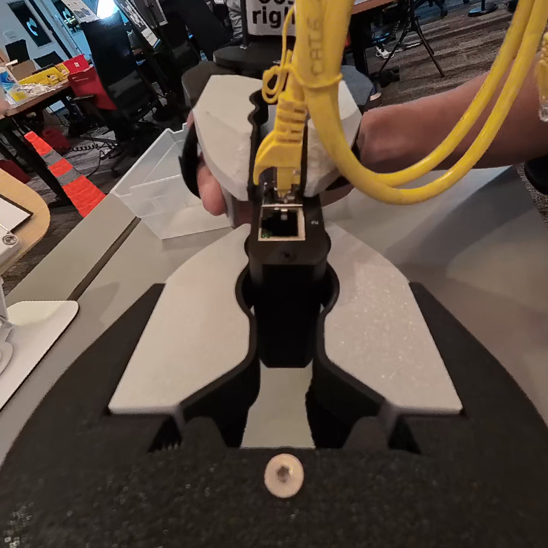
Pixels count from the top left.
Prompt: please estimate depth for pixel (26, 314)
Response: 0.494m

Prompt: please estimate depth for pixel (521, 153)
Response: 0.300m

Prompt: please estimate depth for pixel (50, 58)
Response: 4.785m

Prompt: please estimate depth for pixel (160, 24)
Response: 2.720m

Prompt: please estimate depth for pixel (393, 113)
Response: 0.266m

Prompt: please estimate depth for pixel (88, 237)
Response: 0.618m

